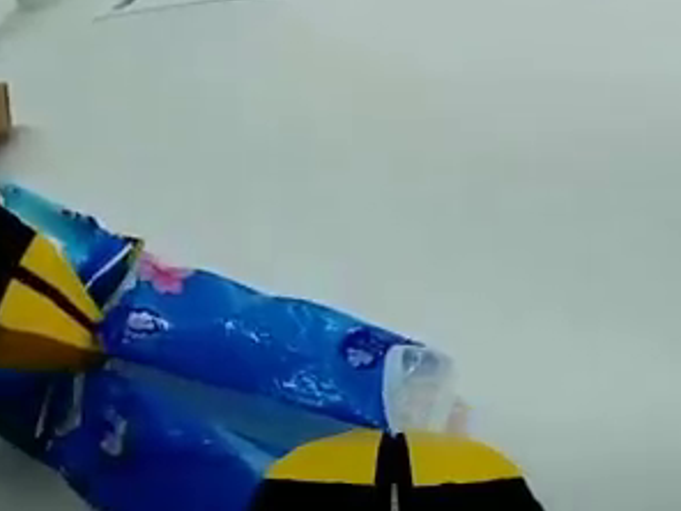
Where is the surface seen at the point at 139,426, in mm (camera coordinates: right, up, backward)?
(-63, -53, -134)

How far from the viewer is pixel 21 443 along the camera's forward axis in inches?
6.97

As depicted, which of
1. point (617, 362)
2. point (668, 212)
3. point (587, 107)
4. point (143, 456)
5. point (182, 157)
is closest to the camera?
point (143, 456)

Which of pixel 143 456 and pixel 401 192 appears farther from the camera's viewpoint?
pixel 401 192

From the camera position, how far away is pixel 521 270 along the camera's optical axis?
19.1 cm

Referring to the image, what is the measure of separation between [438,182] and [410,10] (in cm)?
18.8

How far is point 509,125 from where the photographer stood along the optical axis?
241 millimetres

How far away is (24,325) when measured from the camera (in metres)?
0.131

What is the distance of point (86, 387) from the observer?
151mm

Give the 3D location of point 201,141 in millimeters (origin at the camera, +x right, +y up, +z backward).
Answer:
(-87, 69, -286)

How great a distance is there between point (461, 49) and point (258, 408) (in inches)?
10.26

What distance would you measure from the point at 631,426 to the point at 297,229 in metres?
0.167

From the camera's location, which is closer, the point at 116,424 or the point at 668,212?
the point at 116,424

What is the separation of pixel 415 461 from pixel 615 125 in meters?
0.219

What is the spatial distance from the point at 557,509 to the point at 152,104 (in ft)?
1.131

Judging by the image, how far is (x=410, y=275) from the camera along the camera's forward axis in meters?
0.201

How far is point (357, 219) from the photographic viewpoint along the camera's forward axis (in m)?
0.224

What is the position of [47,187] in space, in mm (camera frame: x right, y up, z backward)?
(-211, 44, -299)

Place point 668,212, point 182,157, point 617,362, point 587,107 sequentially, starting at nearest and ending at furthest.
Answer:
point 617,362
point 668,212
point 587,107
point 182,157

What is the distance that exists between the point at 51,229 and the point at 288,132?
0.144 metres

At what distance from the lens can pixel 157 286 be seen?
0.164m

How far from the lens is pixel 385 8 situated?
1.128ft

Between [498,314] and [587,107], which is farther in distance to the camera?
[587,107]
